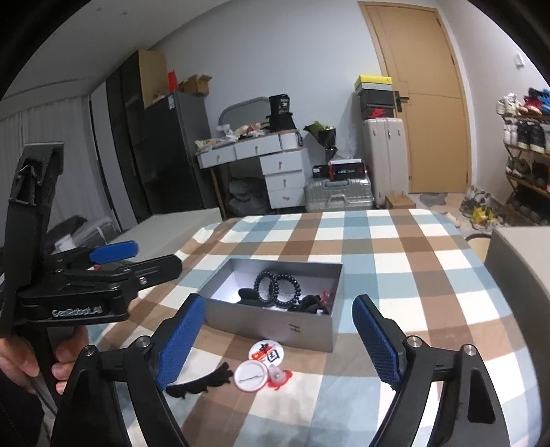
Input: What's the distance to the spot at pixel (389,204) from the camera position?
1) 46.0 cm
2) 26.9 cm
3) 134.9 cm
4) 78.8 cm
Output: 3
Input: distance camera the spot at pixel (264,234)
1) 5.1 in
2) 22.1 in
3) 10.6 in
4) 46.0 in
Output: 2
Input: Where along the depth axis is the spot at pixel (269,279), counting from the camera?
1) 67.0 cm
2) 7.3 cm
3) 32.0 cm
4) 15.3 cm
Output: 3
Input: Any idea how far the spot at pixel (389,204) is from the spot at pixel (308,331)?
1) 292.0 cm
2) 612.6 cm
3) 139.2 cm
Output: 3
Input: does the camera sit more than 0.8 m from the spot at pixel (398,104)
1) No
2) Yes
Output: 2
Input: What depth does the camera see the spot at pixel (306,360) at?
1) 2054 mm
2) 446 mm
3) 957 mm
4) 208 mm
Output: 4
